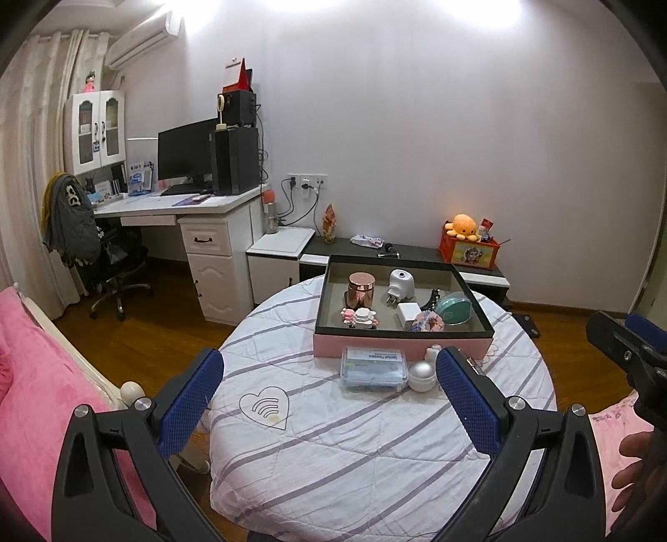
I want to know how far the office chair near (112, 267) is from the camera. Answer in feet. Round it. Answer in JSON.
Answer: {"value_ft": 4}
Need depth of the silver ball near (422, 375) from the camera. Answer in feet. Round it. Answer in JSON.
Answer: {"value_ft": 1}
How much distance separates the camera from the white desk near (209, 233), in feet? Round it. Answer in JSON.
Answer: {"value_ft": 4}
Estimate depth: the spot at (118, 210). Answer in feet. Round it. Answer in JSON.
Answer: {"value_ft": 4}
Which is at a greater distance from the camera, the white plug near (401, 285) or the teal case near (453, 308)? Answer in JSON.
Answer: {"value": "white plug"}
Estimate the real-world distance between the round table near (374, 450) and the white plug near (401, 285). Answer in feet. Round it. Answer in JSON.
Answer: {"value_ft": 1}
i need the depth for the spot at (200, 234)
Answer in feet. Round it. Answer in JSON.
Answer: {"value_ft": 4}
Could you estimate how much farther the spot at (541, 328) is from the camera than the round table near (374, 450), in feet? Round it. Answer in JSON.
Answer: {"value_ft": 4}
